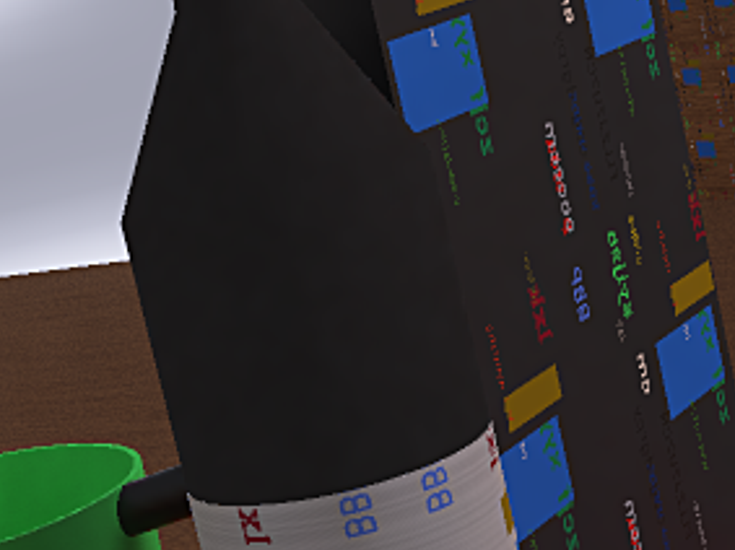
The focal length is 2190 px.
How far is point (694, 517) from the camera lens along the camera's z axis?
77.6cm

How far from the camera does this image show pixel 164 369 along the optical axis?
0.59 metres

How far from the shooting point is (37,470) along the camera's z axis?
3.312ft

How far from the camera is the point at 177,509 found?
88.8cm

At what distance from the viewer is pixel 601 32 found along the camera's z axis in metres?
0.75

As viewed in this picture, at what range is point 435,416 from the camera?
0.58 m

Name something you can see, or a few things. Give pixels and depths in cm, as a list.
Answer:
- bottle [325, 387]: 57.1 cm

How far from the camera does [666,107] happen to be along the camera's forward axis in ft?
2.59
